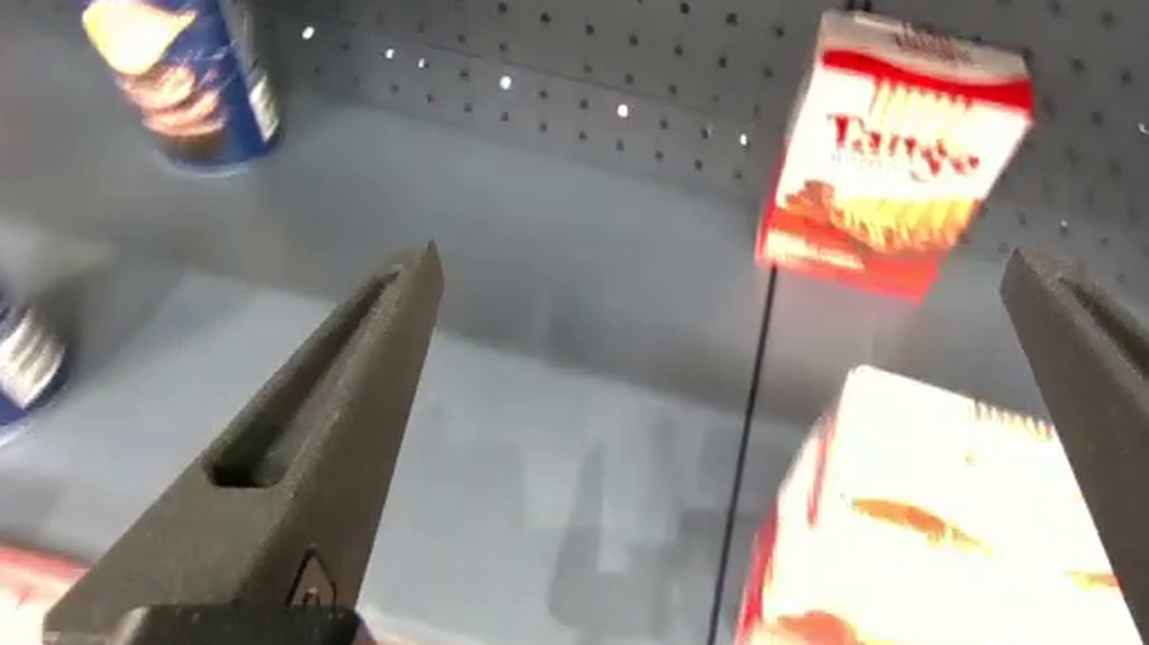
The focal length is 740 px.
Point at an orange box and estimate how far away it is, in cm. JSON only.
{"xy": [910, 124], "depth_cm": 36.3}
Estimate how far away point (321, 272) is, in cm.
40.9
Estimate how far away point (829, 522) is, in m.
0.224
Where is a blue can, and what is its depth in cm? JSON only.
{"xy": [14, 354], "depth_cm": 31.4}
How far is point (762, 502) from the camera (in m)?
0.363
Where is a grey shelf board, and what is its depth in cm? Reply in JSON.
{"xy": [547, 561], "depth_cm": 32.8}
